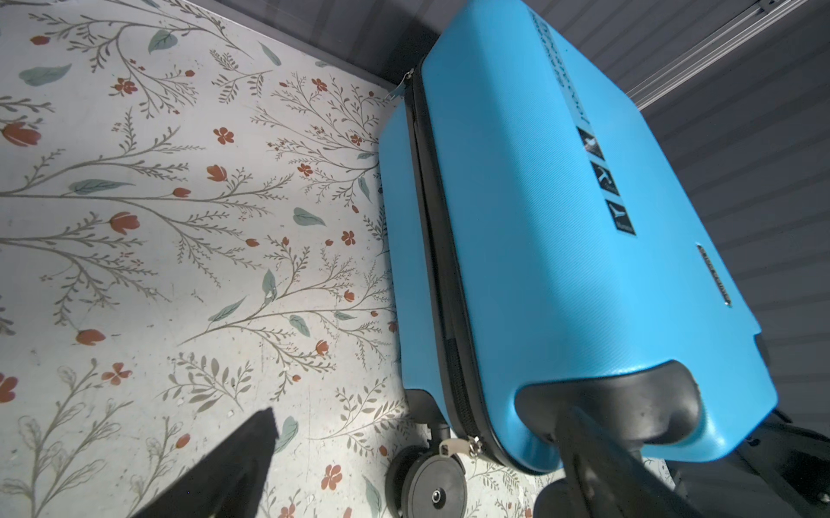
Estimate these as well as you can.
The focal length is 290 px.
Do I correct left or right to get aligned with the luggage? right
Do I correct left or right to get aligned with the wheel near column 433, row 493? right
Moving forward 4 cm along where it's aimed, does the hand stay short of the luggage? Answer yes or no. yes
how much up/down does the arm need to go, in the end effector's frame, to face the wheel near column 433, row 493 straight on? down by 16.9 cm
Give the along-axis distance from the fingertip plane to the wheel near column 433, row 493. approx. 6.6 cm
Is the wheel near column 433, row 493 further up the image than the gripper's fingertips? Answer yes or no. no
